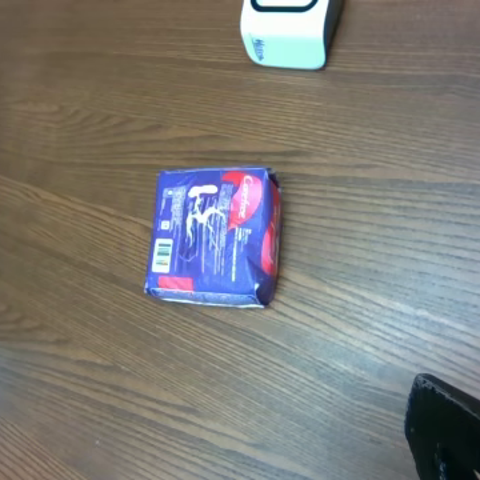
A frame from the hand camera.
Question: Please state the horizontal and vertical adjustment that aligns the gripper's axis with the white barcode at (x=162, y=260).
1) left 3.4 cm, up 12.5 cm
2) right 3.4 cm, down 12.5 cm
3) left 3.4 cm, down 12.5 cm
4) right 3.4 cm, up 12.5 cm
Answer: 3) left 3.4 cm, down 12.5 cm

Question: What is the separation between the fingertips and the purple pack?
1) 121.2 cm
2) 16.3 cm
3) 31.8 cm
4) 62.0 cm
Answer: 3) 31.8 cm

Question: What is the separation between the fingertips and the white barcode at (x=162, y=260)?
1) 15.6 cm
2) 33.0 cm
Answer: 2) 33.0 cm

